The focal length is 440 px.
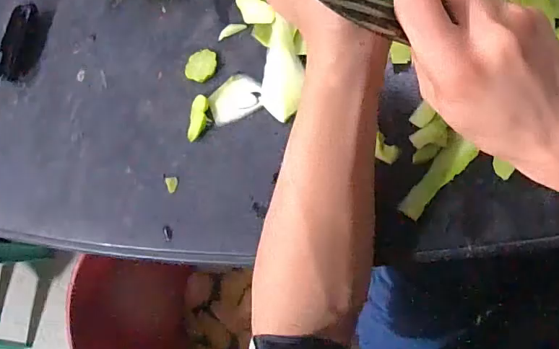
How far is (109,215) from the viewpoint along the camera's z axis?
0.437 m

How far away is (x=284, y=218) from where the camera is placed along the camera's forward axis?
28.8cm

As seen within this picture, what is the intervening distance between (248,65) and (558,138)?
28.6 cm

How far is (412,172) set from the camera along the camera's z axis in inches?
13.66

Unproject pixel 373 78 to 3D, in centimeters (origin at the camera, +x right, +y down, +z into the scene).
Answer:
(5.5, -5.7, 25.0)

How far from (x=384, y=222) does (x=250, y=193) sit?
117mm

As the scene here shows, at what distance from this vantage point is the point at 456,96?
0.618ft

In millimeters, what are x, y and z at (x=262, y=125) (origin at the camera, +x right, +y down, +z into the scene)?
(-15, -43, 396)

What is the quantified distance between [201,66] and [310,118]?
20.0cm

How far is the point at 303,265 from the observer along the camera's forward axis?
11.39 inches

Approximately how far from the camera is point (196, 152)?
0.410m

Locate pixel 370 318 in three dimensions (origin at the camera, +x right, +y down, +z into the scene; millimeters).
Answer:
(92, 164, 478)

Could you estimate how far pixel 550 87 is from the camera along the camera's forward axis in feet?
0.607

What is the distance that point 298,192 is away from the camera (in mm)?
276

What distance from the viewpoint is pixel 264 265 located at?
0.309 metres
